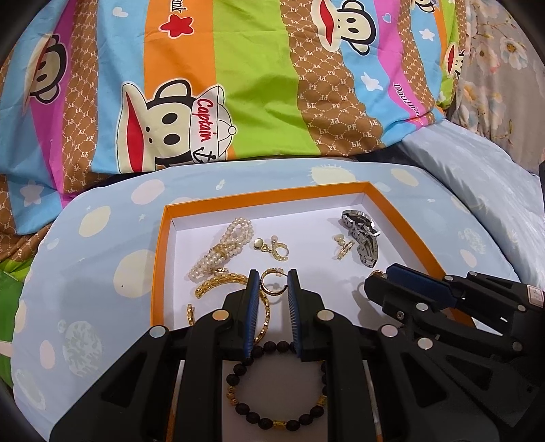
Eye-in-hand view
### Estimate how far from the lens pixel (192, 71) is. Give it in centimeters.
27.4 cm

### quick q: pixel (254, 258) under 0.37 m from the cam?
Yes

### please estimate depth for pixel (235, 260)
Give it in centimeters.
16.4 cm

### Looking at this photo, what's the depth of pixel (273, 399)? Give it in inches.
3.6 in

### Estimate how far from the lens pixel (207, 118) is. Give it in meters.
0.316 m

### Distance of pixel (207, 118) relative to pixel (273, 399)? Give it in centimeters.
37.7 cm

